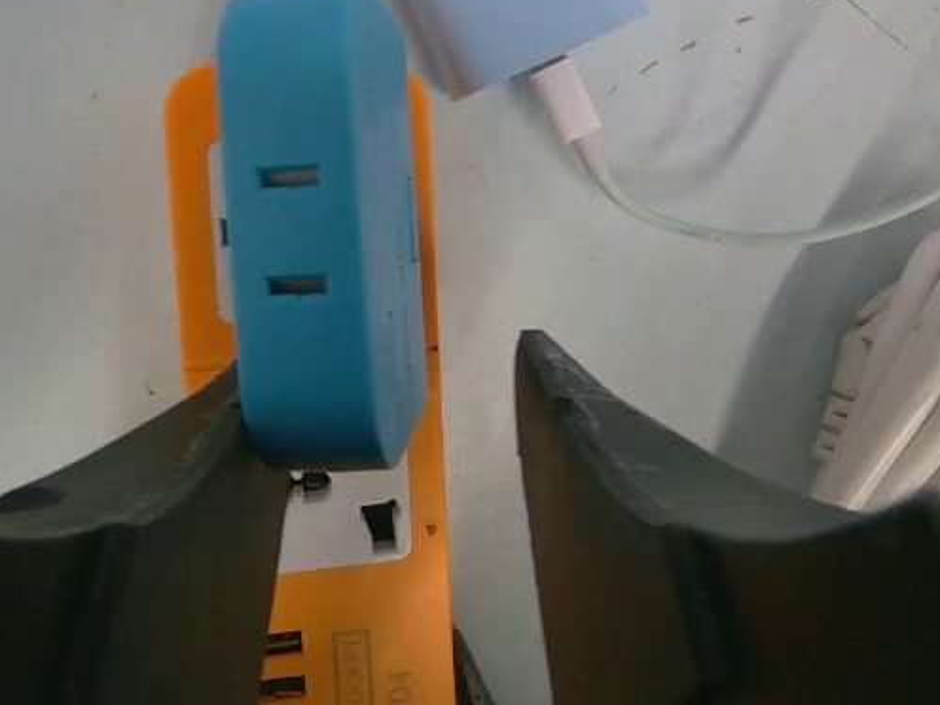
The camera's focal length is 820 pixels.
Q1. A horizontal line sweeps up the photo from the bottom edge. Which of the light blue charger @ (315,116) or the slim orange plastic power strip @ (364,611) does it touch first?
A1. the slim orange plastic power strip

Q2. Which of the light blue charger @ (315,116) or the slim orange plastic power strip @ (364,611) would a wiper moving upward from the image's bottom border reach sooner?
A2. the slim orange plastic power strip

